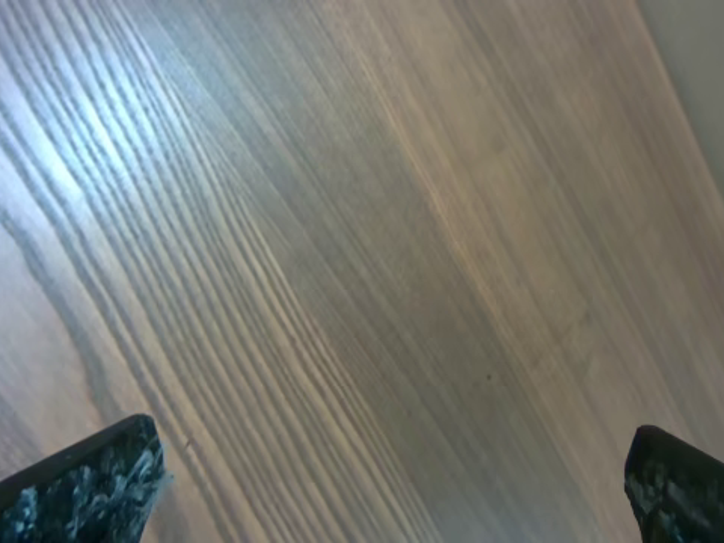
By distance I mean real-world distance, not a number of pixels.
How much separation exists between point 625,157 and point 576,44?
0.120m

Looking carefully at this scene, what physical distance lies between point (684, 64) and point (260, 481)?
1.942 feet

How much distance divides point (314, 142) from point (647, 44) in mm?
420

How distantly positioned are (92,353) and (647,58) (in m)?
0.579

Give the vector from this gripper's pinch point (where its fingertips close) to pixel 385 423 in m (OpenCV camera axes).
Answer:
(0.009, 0.067, 0.230)

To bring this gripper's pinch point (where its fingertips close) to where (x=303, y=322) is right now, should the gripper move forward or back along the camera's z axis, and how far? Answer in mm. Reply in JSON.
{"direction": "forward", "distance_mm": 216}

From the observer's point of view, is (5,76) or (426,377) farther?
(426,377)

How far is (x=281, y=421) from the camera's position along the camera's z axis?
0.975ft

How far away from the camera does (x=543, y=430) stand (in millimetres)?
380

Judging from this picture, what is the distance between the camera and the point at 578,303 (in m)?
0.413

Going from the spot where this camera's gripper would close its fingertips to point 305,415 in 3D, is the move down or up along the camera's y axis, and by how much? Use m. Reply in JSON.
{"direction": "down", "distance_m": 0.054}

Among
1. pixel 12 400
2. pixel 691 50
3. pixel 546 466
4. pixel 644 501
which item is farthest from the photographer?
pixel 691 50

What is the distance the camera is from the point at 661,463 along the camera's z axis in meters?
0.081

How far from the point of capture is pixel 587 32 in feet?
1.528

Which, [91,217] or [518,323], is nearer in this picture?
[91,217]

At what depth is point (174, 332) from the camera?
0.917 ft

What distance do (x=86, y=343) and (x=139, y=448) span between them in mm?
199

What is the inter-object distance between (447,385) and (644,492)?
0.872ft

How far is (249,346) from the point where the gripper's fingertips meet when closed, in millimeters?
213

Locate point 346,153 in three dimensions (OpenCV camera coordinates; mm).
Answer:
(-10, -81, 338)

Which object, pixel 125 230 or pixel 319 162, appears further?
pixel 319 162

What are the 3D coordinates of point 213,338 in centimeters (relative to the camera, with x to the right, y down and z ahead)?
(-8.5, 3.8, 28.8)

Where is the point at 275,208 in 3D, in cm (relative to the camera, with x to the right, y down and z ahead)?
(-5.4, -3.9, 31.3)

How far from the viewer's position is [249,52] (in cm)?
31.8

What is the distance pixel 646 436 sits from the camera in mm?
87

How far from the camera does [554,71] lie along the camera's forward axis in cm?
43.8

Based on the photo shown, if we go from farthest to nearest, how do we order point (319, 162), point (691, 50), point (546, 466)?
point (691, 50)
point (546, 466)
point (319, 162)
